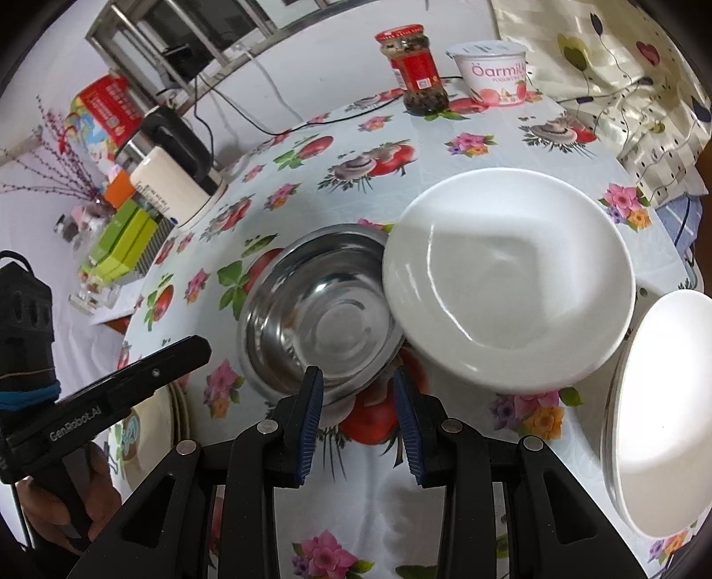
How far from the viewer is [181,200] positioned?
0.416 m

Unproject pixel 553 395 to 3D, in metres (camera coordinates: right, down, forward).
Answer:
(0.110, 0.051, 0.116)

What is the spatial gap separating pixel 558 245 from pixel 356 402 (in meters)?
0.149

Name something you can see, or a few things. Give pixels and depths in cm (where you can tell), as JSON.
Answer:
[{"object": "red-lidded jar", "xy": [416, 67]}, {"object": "steel bowl", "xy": [320, 320], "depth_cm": 20.5}, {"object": "yogurt tub", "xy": [492, 70]}, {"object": "white plate", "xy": [664, 405]}, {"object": "white kettle", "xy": [174, 186], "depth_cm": 39.2}, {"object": "white bowl", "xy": [507, 276], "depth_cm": 12.5}]

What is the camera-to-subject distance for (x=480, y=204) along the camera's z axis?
0.123 metres

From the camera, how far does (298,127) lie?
462 millimetres

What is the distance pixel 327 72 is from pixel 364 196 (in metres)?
0.453

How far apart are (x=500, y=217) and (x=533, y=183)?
0.027m

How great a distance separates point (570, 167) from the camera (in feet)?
0.567

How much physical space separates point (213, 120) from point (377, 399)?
78.9 centimetres

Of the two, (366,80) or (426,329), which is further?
(366,80)

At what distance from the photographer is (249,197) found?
1.283ft

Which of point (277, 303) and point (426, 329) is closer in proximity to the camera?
point (426, 329)

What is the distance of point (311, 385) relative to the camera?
10.0 cm

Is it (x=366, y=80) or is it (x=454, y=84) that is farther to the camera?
(x=366, y=80)

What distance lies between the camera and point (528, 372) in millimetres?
75

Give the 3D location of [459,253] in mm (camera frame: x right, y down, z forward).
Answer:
(51, -24, 127)

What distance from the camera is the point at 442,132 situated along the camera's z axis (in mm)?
270
